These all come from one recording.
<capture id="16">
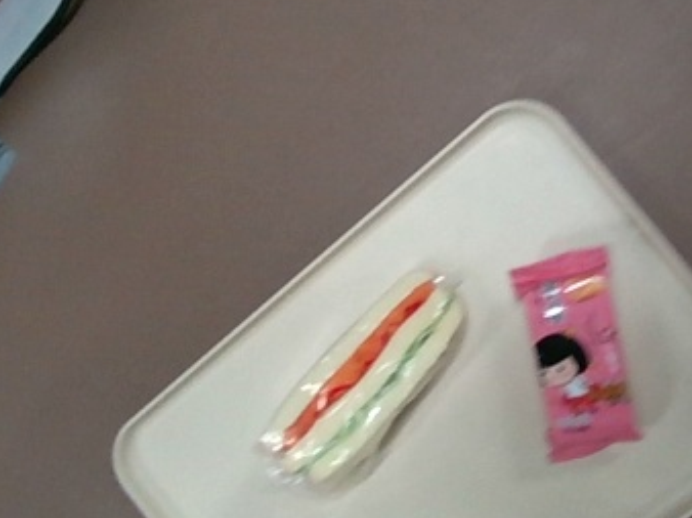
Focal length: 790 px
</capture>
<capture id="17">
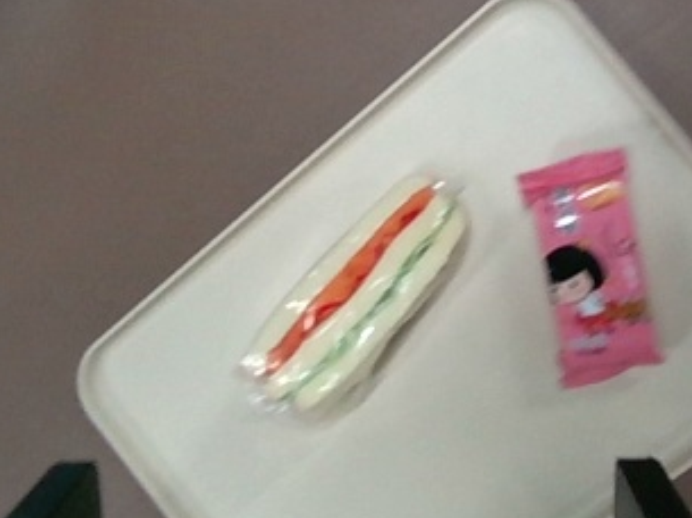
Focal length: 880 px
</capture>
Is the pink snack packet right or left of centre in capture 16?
right
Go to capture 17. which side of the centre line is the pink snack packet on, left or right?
right
